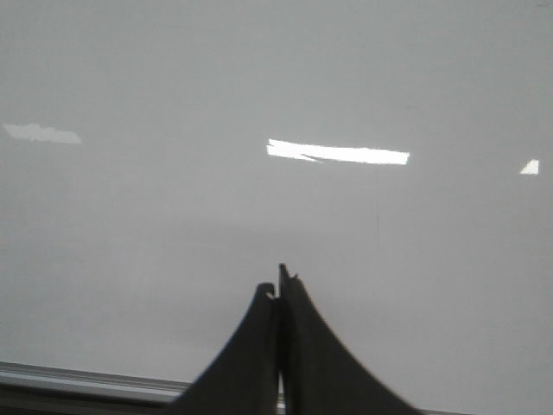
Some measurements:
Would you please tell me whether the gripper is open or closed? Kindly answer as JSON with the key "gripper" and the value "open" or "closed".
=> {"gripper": "closed"}
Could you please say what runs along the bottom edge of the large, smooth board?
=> A metallic rail runs along the bottom edge of the board.
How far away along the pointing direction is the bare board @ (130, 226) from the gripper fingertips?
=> 0.228 metres
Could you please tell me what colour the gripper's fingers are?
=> The gripper's fingers are black.
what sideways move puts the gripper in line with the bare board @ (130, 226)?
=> Left 0.124 metres
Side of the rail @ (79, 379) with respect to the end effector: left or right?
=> Left
